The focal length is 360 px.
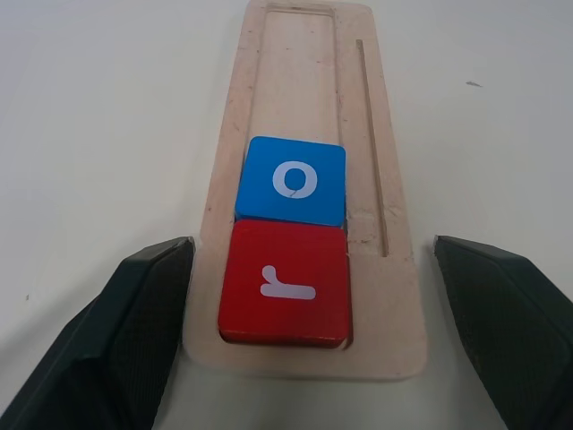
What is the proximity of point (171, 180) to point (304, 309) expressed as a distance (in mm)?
72

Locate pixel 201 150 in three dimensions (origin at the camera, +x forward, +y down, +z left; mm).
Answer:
(134, -25, 32)

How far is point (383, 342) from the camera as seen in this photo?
8.6cm

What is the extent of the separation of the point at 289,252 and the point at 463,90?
123 millimetres

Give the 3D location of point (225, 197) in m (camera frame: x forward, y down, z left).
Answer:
(0.108, -0.006, 0.019)

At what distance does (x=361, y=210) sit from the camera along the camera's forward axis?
0.108 m

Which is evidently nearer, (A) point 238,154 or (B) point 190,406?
(B) point 190,406

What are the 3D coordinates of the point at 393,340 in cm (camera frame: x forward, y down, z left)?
(8.6, 3.1, -2.6)

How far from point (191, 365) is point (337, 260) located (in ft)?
0.154

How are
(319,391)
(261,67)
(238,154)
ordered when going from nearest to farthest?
(319,391) → (238,154) → (261,67)

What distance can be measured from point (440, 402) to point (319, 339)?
38 mm

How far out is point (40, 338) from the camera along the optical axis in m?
0.095

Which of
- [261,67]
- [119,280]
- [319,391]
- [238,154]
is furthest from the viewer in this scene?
[261,67]

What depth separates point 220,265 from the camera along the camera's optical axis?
9.6 centimetres

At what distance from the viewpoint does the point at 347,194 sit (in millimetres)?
111

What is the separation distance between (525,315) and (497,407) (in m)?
0.023

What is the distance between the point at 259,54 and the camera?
14.4cm

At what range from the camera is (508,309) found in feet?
0.231

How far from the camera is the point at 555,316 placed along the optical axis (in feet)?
0.202

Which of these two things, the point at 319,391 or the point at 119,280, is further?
the point at 319,391

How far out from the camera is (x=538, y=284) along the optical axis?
0.222 feet

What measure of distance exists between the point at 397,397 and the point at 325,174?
0.206 feet

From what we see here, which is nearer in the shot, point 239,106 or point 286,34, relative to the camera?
point 239,106
